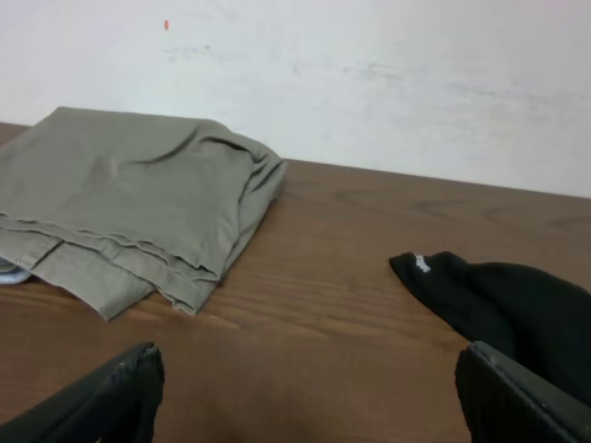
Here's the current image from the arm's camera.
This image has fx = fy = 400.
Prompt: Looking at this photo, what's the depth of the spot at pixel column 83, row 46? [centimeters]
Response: 55.2 cm.

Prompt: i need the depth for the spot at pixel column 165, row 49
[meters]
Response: 0.549 m.

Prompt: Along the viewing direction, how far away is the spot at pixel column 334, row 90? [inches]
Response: 22.2 in.

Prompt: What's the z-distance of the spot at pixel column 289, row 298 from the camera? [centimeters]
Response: 35.9 cm.

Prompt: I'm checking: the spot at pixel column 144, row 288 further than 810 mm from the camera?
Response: No.

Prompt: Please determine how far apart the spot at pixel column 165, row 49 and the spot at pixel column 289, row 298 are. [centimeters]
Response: 39.6 cm.

